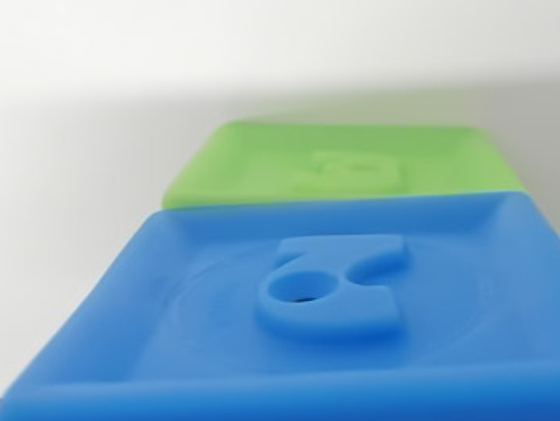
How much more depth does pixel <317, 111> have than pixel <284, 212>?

1.9 inches.

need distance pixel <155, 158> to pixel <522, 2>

3.1 inches.

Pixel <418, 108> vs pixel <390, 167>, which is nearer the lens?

Pixel <390, 167>.

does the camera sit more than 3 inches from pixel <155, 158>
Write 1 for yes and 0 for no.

1

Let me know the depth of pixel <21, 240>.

6.9 inches.

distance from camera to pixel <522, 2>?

5.9 inches.

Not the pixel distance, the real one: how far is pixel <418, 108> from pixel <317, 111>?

0.8 inches.

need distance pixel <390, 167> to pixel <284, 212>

1.2 inches.

